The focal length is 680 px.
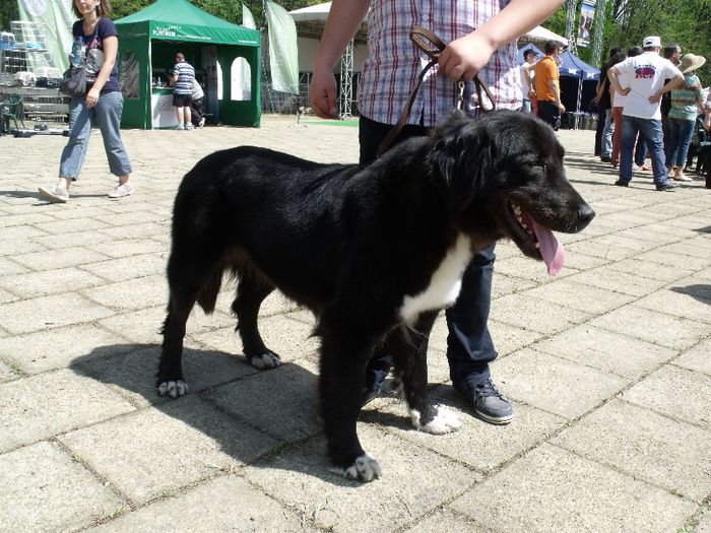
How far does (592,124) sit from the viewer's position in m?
27.8

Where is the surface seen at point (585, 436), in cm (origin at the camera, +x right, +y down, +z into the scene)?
(102, 75, 302)

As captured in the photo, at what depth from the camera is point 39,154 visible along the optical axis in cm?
1196

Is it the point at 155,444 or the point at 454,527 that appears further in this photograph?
the point at 155,444

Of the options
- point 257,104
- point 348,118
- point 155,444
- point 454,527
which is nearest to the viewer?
point 454,527

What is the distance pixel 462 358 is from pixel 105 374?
70.4 inches

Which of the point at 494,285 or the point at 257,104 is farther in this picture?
the point at 257,104

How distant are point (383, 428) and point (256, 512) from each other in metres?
0.85

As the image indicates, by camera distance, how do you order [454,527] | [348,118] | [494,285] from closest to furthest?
[454,527], [494,285], [348,118]

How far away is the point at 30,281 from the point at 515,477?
372 centimetres

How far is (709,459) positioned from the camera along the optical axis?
9.36 ft

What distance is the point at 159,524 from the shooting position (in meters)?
2.27

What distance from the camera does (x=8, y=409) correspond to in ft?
9.90

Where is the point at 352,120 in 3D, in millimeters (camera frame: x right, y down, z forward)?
(-92, -5298, 24734)

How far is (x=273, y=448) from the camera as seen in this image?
2818 millimetres

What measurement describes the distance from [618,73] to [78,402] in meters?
10.5

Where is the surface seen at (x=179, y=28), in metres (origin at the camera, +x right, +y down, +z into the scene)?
(-4.31, -5.81, 16.69)

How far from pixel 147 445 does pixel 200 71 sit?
19064mm

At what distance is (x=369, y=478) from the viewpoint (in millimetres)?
2584

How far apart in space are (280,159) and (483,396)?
4.73 ft

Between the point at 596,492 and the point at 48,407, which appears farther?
the point at 48,407

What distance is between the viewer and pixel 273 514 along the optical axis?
236 centimetres

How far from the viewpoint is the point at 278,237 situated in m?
2.88
